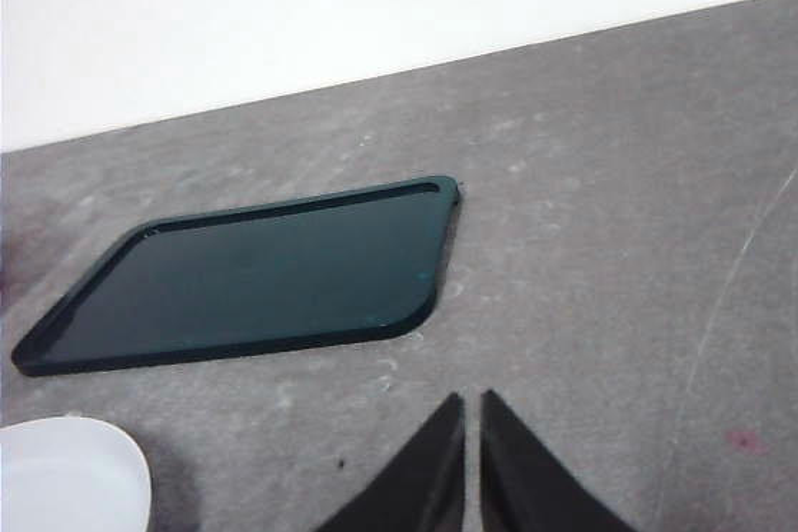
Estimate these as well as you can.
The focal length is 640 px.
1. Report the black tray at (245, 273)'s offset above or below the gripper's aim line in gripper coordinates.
8.7 cm down
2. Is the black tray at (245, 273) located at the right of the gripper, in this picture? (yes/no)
no
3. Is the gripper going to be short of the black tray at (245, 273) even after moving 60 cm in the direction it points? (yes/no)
no
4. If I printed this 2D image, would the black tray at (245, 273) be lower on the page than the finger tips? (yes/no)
no
